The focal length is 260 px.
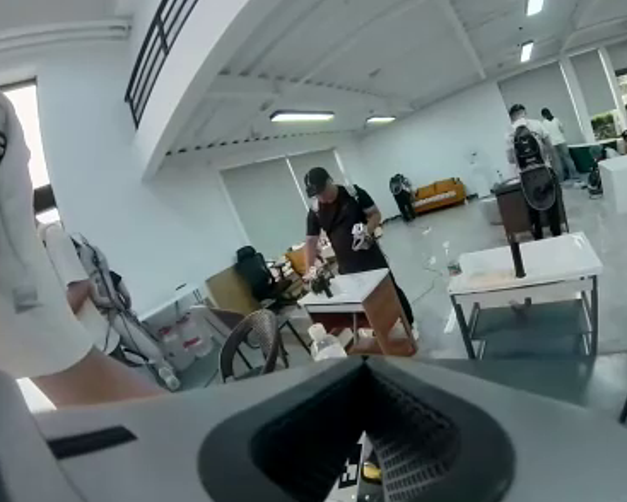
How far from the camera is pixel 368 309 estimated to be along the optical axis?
160.2 centimetres

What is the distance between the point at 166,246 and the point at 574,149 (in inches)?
291.87

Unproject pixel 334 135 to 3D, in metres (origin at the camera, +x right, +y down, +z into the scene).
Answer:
(0.368, -2.419, 5.120)

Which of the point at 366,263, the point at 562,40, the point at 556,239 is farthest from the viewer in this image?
the point at 562,40

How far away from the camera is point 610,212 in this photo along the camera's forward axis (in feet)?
6.08

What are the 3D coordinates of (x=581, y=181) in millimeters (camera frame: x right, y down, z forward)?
(4679, -1186, 2942)

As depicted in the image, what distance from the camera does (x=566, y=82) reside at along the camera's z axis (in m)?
2.88

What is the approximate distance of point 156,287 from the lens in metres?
3.40

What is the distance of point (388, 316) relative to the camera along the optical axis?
173.0 cm

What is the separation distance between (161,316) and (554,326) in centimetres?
380.2

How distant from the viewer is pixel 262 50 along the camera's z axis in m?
2.06

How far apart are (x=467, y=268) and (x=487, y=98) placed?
4704 millimetres

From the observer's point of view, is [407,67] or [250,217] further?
[250,217]

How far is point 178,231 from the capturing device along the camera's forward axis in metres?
3.73

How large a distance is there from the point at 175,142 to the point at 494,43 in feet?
16.86

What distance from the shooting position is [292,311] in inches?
155.39

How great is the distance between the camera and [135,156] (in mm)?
3213

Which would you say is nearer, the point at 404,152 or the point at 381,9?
the point at 381,9

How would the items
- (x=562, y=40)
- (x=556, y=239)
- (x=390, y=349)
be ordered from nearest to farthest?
(x=556, y=239) < (x=390, y=349) < (x=562, y=40)

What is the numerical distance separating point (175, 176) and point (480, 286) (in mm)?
4186

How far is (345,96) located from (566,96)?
4.44 meters

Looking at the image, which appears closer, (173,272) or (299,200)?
(173,272)

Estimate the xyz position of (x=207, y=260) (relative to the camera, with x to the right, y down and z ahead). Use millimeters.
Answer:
(-1630, 153, 3988)
